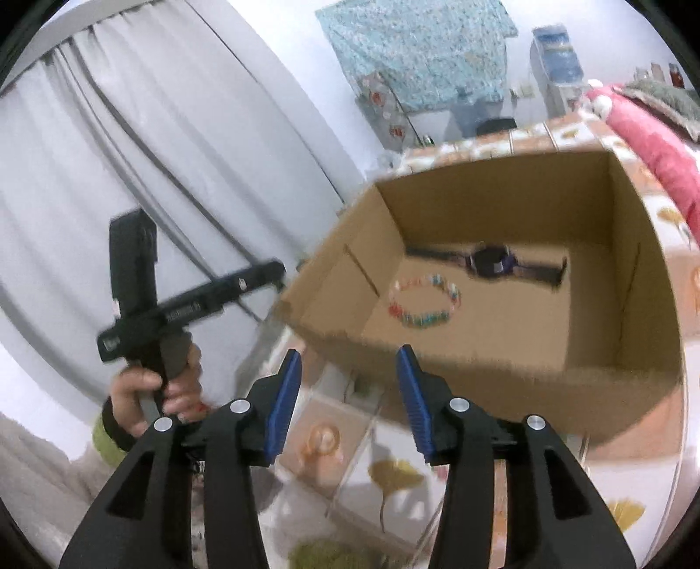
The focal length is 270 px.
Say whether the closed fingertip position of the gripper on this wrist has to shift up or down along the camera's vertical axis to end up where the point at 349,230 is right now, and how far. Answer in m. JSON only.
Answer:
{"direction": "up", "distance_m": 0.106}

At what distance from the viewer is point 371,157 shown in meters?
1.803

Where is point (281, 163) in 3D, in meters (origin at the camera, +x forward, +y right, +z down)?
(1.499, -0.409, -0.782)

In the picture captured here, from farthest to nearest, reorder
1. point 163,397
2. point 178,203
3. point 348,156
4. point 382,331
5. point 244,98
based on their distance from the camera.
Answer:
point 348,156
point 244,98
point 178,203
point 382,331
point 163,397

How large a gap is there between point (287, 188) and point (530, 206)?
5.015 ft

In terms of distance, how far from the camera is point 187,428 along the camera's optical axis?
69 millimetres

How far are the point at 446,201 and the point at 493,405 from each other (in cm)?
23.4

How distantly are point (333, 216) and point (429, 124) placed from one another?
1036 millimetres

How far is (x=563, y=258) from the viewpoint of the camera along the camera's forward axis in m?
0.213

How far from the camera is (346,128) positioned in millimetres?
1619

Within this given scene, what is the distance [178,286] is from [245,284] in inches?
48.20

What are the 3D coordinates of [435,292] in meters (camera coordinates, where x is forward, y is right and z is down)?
(0.291, 0.099, 0.003)

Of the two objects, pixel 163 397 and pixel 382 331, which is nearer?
pixel 163 397

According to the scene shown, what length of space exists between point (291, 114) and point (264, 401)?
187.9cm

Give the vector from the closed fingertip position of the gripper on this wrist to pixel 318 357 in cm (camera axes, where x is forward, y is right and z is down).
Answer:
(19.9, -3.7, 4.8)

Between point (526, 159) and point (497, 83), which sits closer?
point (526, 159)

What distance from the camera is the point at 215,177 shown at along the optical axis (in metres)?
1.210

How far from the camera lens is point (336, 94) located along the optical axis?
5.044 feet

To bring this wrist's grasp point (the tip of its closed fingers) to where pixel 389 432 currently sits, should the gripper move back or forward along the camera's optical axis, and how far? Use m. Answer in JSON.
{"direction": "forward", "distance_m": 0.082}

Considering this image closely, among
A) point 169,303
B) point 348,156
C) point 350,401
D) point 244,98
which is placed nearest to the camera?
point 169,303

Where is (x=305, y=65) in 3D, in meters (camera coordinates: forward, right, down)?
(1.314, -0.280, -1.494)

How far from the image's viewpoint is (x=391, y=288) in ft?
1.107

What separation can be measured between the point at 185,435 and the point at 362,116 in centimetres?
215.7

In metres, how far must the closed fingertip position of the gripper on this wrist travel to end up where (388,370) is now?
0.063

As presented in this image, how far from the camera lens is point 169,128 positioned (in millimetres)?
977

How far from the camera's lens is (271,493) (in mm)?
220

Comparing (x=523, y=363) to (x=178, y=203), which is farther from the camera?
(x=178, y=203)
